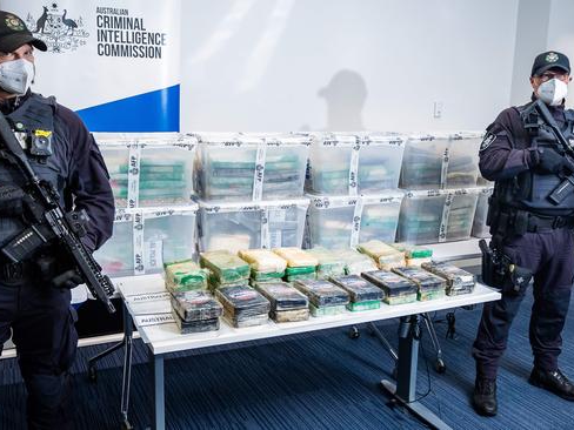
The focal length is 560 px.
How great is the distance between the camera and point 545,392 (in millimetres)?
3042

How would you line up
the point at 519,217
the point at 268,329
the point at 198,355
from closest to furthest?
the point at 268,329
the point at 519,217
the point at 198,355

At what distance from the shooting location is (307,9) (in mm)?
3837

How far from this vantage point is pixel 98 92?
2.98 metres

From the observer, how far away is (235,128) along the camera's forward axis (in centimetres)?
376

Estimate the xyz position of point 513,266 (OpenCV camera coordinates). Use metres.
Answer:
(1.09, 0.25, 2.73)

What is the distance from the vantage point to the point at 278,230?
2.99 metres

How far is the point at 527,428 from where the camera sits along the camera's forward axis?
2.70m

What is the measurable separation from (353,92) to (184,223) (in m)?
1.89

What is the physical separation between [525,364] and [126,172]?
2.53 m

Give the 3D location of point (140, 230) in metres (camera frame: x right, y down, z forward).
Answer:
(-0.72, 0.08, 2.73)

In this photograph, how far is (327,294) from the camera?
2165mm

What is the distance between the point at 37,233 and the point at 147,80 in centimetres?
150

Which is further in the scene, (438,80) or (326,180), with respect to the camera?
(438,80)

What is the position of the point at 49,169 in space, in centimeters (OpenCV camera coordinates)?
(-81, -15, 189)

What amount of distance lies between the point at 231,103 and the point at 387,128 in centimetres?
131

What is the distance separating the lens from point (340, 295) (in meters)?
2.18

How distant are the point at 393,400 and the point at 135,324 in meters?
1.50

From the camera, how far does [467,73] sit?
4605 mm

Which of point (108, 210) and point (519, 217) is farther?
point (519, 217)

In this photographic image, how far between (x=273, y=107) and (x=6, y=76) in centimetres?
223

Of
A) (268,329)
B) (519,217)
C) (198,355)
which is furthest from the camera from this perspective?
(198,355)

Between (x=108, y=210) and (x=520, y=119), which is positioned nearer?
(x=108, y=210)
